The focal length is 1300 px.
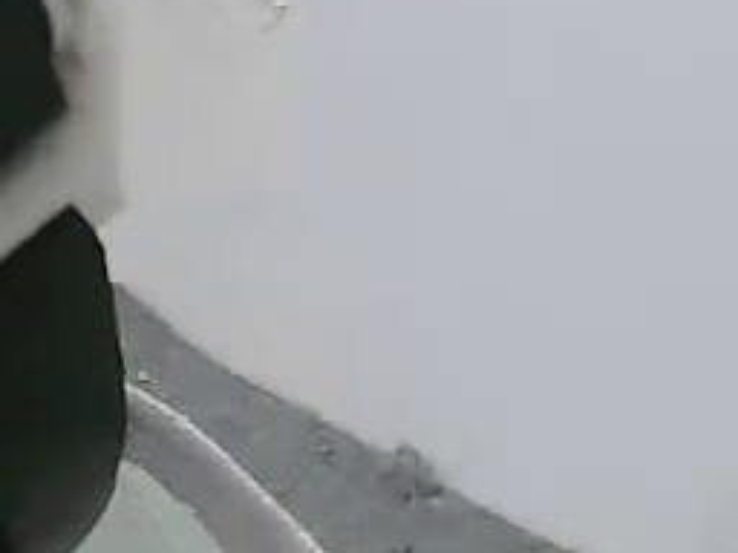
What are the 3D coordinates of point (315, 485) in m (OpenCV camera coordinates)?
(-0.021, 0.084, 0.525)

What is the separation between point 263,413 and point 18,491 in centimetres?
44.5

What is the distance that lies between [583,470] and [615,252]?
9.1 centimetres

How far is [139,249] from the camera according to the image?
26.62 inches

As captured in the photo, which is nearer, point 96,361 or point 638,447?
point 96,361

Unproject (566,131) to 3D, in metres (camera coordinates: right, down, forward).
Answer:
(0.077, -0.057, 0.507)

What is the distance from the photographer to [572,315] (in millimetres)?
512

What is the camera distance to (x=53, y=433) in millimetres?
141

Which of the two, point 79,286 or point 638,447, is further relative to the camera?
point 638,447

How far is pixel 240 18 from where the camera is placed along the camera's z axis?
0.617 m

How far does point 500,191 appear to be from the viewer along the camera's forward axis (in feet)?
1.738

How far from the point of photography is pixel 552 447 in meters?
0.524

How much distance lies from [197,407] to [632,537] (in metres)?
0.198

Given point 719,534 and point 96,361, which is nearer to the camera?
point 96,361

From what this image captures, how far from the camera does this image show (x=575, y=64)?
1.644 ft

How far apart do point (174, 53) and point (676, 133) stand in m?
0.273

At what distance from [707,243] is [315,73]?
0.206 metres

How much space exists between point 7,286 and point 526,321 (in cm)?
41.3

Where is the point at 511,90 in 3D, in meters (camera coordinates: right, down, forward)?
(0.057, -0.075, 0.522)

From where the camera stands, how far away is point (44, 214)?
0.417ft

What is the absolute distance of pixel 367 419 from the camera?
1.905 ft
